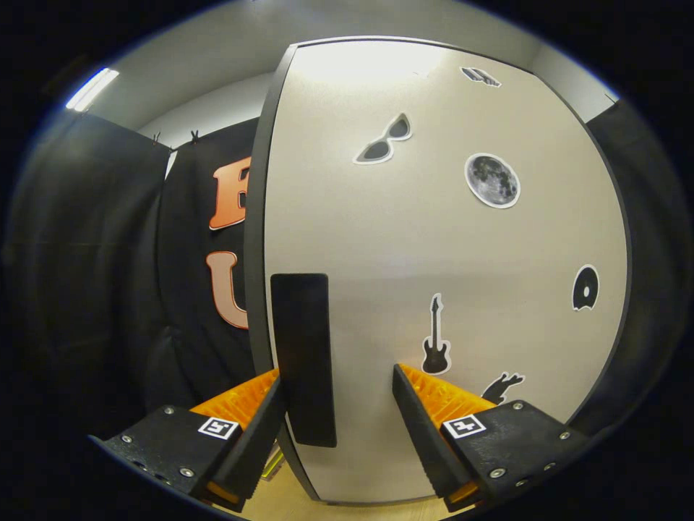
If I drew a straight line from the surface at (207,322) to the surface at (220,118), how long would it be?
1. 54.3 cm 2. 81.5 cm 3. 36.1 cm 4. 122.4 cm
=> 4.
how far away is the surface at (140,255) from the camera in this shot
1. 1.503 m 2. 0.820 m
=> 2.
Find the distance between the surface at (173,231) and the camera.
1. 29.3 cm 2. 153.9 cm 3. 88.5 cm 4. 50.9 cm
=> 3.
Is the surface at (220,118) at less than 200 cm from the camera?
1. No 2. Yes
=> 2.
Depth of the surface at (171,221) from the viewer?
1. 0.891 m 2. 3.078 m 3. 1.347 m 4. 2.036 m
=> 1.
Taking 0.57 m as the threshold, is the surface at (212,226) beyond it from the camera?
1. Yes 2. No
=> 1.
